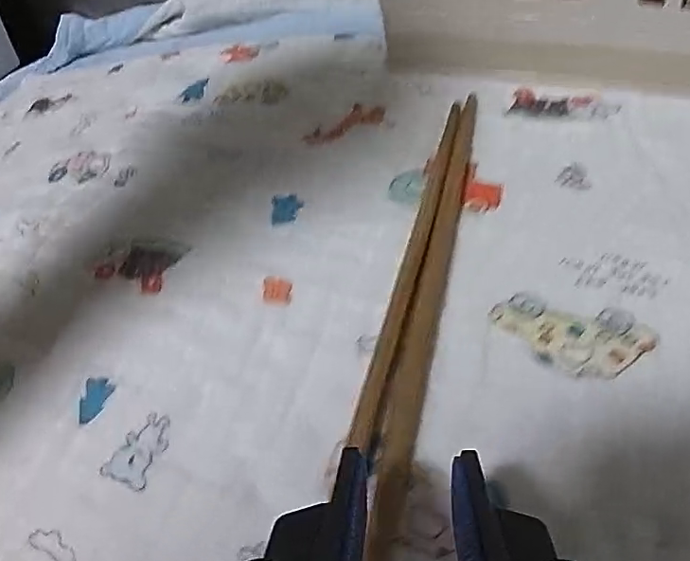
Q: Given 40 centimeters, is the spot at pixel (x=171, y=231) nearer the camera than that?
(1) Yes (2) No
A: 1
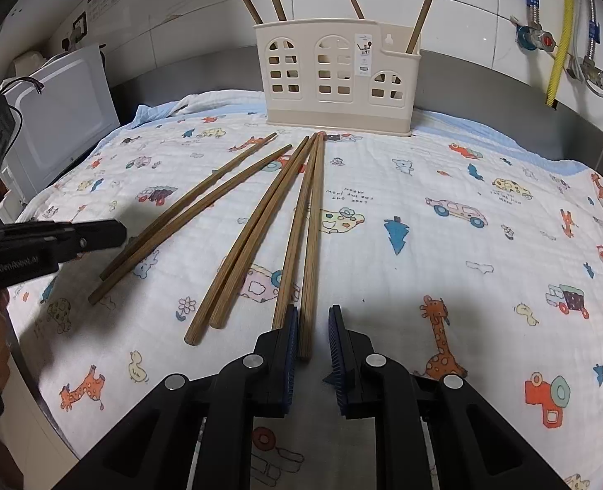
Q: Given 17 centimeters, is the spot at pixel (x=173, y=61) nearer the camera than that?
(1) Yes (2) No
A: 2
